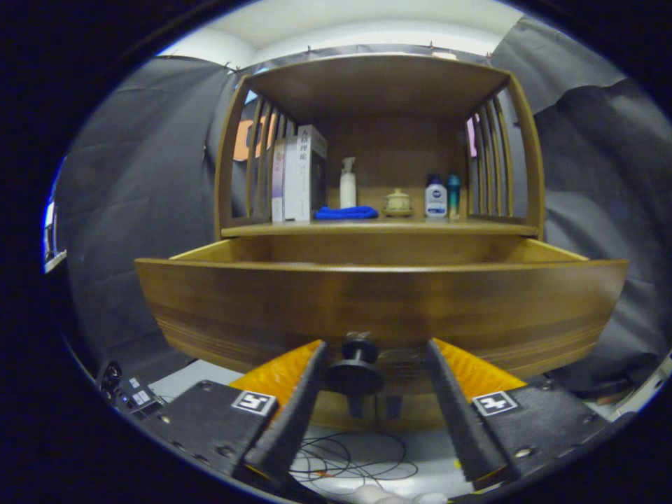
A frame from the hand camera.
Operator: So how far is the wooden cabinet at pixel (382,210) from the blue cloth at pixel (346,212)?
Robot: Roughly 12.3 cm in a straight line.
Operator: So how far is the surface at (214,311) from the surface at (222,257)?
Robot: Roughly 18.2 cm in a straight line.
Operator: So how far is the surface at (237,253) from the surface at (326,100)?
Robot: Roughly 49.7 cm in a straight line.
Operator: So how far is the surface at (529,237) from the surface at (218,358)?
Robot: Roughly 47.4 cm in a straight line.
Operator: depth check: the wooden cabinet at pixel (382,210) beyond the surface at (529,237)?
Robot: Yes
